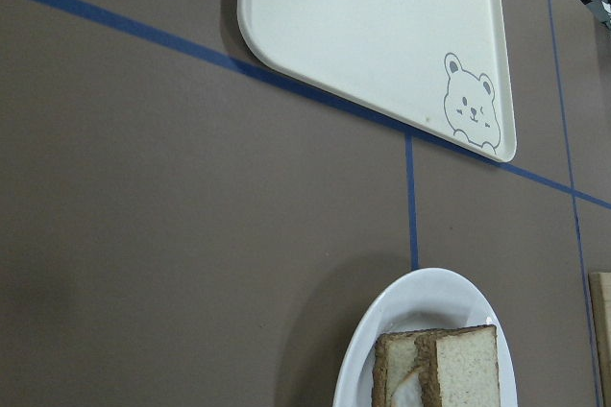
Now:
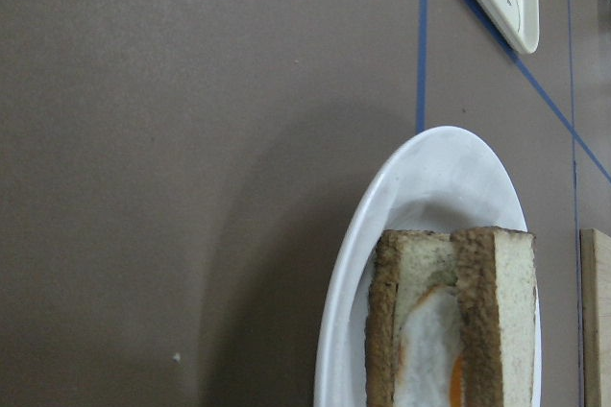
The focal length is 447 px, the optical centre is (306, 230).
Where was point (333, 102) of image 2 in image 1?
[350, 265]
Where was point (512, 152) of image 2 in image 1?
[500, 238]
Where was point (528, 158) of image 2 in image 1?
[519, 236]
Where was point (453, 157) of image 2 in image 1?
[427, 288]
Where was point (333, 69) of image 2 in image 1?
[349, 246]
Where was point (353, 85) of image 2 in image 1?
[362, 250]
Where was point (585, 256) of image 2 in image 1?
[595, 297]
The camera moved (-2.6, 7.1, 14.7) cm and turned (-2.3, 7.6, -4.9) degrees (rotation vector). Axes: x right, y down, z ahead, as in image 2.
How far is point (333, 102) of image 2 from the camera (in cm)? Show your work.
In image 1: (350, 265)
Lens distortion: small
With the camera's turn undone = (350, 265) rotated by (2.3, -7.6, 4.9) degrees = (288, 248)
Parallax in y = 248 - 102 = 146 px
Pixels from centre = 248 - 230 = 18 px
Depth = (focal length * move down - pixels from centre * move ahead) / parallax = (447 * 7.1 - 18 * 14.7) / 146 = (3173.7 - 264.6) / 146 = 2909.1 / 146 = 19.9 cm
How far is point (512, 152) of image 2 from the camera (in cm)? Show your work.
In image 1: (500, 238)
Lens distortion: small
With the camera's turn undone = (500, 238) rotated by (2.3, -7.6, 4.9) degrees = (432, 233)
Parallax in y = 233 - 152 = 81 px
Pixels from centre = 233 - 230 = 3 px
Depth = (focal length * move down - pixels from centre * move ahead) / parallax = (447 * 7.1 - 3 * 14.7) / 81 = (3173.7 - 44.1) / 81 = 3129.6 / 81 = 38.6 cm
